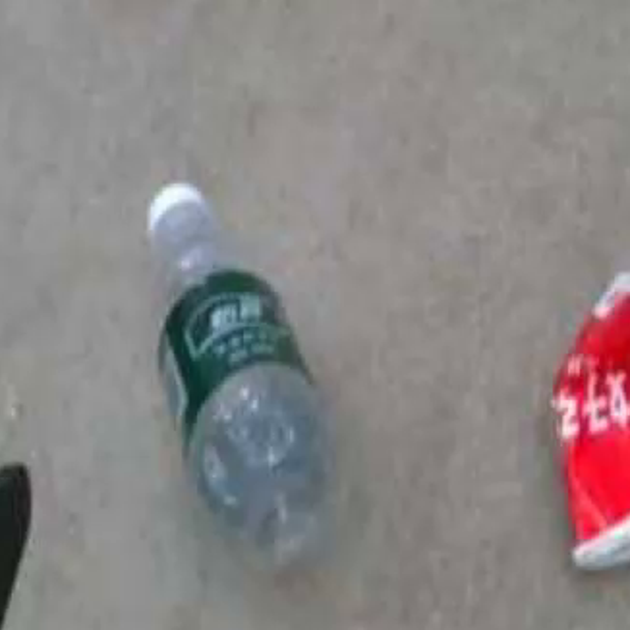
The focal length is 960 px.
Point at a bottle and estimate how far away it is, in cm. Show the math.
Location: (242, 395)
Opposite edges: (168, 393), (298, 353)
Size in the image = sqrt((298 - 168)**2 + (393 - 353)**2) = 136 px
Actual size ~ 5.5 cm
Distance from the camera = focal length * actual size / size in the image = 960 * 5.5 / 136 = 38.8 cm
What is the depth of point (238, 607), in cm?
38.9
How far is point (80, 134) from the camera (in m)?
0.587
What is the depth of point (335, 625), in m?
0.375
